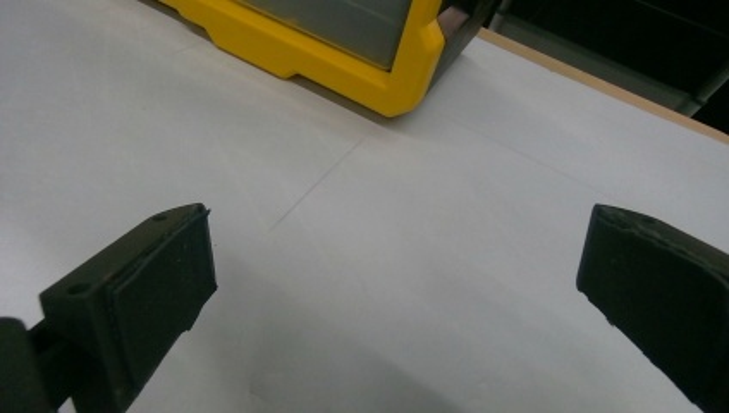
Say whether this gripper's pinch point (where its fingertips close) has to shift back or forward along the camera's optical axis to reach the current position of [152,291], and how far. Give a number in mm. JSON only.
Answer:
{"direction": "back", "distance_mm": 49}

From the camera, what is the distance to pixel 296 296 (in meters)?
0.129

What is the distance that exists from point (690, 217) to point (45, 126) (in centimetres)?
32.9

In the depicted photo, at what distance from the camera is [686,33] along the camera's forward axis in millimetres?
1216

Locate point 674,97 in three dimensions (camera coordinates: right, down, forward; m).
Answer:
(1.104, -0.387, 1.317)

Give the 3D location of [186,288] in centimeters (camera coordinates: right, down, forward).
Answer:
(-3.4, 1.6, 7.2)

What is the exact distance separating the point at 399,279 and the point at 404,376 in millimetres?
36

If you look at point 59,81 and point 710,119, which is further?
point 710,119

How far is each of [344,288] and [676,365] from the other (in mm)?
94

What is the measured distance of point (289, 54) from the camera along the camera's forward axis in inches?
7.87

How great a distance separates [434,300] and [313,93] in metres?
0.135

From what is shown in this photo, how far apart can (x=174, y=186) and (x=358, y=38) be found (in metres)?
0.114

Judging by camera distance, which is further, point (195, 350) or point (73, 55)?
point (73, 55)

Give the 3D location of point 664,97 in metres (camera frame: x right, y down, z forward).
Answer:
(1.078, -0.391, 1.329)

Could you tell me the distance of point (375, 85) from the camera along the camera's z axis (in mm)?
189

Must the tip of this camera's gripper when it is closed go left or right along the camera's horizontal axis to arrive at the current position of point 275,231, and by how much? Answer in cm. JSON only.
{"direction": "left", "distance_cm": 4.3}

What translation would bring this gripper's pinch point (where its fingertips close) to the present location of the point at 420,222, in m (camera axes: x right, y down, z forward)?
(0.016, 0.001, 0.053)

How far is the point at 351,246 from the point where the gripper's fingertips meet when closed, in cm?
3.9

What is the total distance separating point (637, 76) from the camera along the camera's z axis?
52.95 inches

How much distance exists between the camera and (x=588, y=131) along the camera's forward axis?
0.857 ft

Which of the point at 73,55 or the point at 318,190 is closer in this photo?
the point at 318,190

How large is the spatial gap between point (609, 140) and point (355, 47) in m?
0.191

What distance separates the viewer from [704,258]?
6.0 centimetres

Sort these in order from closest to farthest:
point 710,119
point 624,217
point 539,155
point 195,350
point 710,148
1. point 624,217
2. point 195,350
3. point 539,155
4. point 710,148
5. point 710,119

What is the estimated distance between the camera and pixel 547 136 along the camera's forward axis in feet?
0.797

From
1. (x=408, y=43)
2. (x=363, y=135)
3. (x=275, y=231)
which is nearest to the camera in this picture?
(x=275, y=231)

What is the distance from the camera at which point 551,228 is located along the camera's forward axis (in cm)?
18.2
